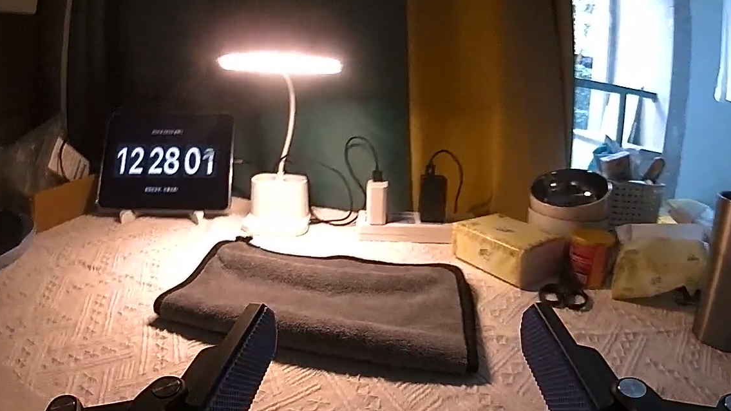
What's the physical length of the tissue box at (512,250), in mm? Leave out the unit.
Answer: 151
I need to know which is nearer the camera, the tissue box at (512,250) or the towel at (355,308).
Answer: towel
